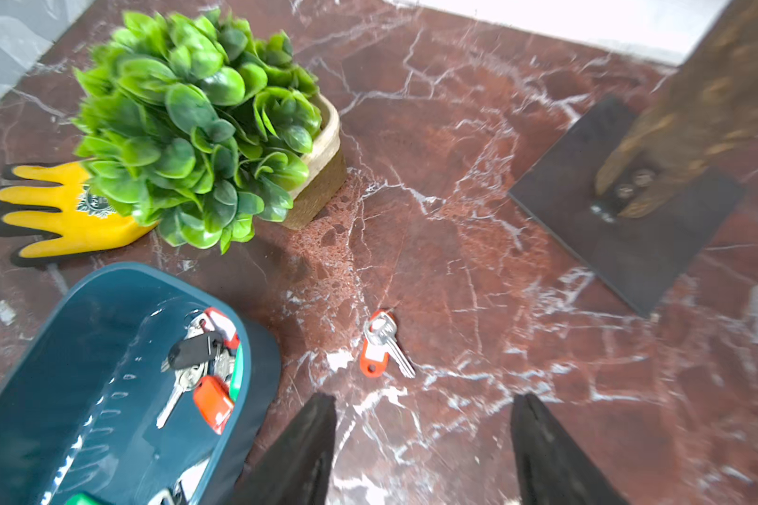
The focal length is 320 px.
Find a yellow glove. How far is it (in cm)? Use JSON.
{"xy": [76, 217], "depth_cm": 30.3}
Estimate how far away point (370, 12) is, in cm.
38.6
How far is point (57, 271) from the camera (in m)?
0.312
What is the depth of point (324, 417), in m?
0.085
